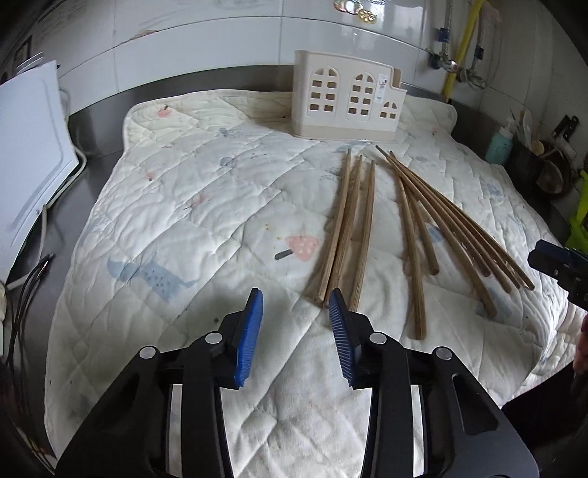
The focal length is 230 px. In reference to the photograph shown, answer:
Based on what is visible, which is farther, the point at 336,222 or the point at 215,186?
the point at 215,186

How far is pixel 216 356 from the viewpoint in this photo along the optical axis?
0.226ft

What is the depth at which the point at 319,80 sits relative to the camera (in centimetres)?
26.7

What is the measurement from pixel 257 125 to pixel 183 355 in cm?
38.0

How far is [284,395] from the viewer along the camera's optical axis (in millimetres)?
101

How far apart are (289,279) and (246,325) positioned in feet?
0.228

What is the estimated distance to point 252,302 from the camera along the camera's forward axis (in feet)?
0.344

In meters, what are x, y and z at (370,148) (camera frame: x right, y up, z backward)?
(0.119, 0.143, -0.328)

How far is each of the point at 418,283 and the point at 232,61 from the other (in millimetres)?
449

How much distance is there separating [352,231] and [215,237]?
114 mm

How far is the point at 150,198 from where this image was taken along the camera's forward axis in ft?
0.687

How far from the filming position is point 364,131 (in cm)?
33.7

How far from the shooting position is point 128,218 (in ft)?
0.605

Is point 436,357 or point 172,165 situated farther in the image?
point 172,165

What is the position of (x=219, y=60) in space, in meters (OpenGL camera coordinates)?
(-0.140, 0.327, -0.304)

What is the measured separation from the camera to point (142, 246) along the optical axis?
16.2 cm

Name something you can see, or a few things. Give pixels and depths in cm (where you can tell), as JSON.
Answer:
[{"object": "white appliance", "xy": [29, 154]}, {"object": "quilted mat", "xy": [184, 221], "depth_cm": 18.7}, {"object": "cream cutlery holder", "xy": [349, 99], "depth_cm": 29.3}]

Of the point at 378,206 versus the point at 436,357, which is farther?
the point at 378,206
